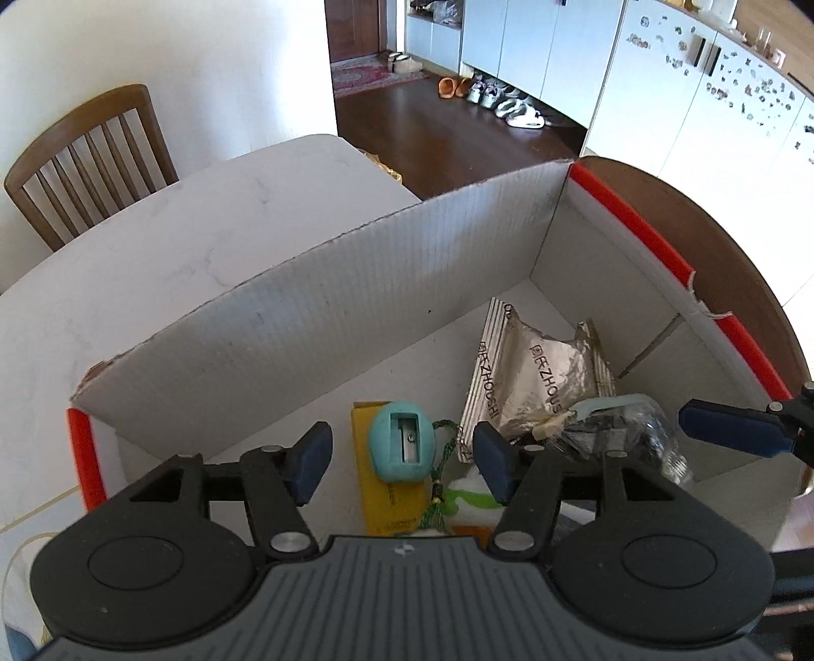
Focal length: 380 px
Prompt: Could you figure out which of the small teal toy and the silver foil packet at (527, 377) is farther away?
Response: silver foil packet

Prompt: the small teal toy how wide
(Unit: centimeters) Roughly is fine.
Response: 3

